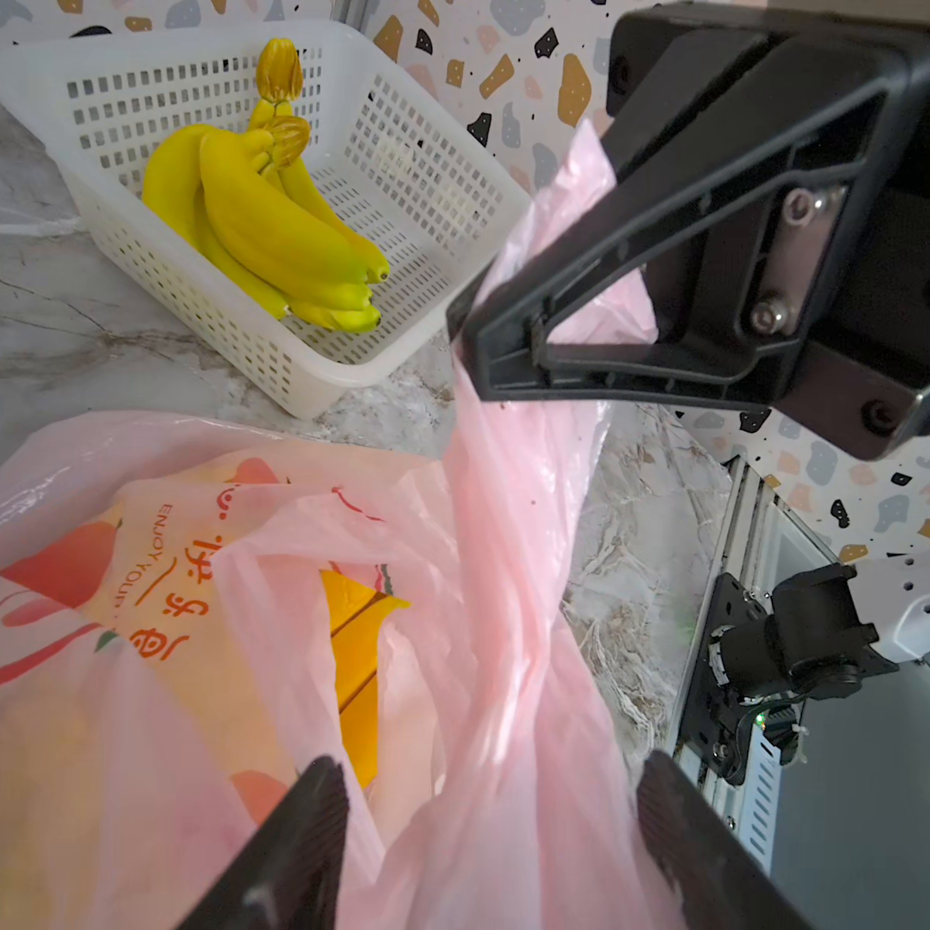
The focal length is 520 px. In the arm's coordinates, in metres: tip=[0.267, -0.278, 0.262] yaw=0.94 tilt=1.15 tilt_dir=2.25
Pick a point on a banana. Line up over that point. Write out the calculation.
Banana: pixel (282, 243)
Spot straight below the gripper: (257, 845)
Gap right in the image: about -0.078 m (measured in the arm's xy plane; from this camera angle, the point appears right of the landing spot)
Gap up in the image: about 0.308 m
Image right, in the arm's axes = (cos(yaw), sin(yaw)) = (cos(0.94), sin(0.94)) = (0.590, 0.808)
Image up, in the arm's axes = (-sin(yaw), cos(yaw)) = (-0.808, 0.590)
Move = gap right * image right + gap up * image up = -0.078 * (0.590, 0.808) + 0.308 * (-0.808, 0.590) = (-0.295, 0.119) m
Goal = tip + move = (0.267, -0.278) + (-0.295, 0.119) = (-0.028, -0.159) m
Length of the move = sqrt((-0.295)^2 + 0.119^2) = 0.318 m
Lined up already (within 0.02 m)? 0.318 >= 0.02, so no
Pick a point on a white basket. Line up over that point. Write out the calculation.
White basket: pixel (101, 94)
Spot straight below the gripper: (257, 845)
Gap right in the image: about -0.202 m
Gap up in the image: about 0.369 m
Image right, in the arm's axes = (cos(yaw), sin(yaw)) = (cos(0.94), sin(0.94)) = (0.590, 0.808)
Image up, in the arm's axes = (-sin(yaw), cos(yaw)) = (-0.808, 0.590)
Move = gap right * image right + gap up * image up = -0.202 * (0.590, 0.808) + 0.369 * (-0.808, 0.590) = (-0.417, 0.054) m
Goal = tip + move = (0.267, -0.278) + (-0.417, 0.054) = (-0.150, -0.224) m
Length of the move = sqrt((-0.417)^2 + 0.054^2) = 0.420 m
Lined up already (within 0.02 m)? 0.420 >= 0.02, so no
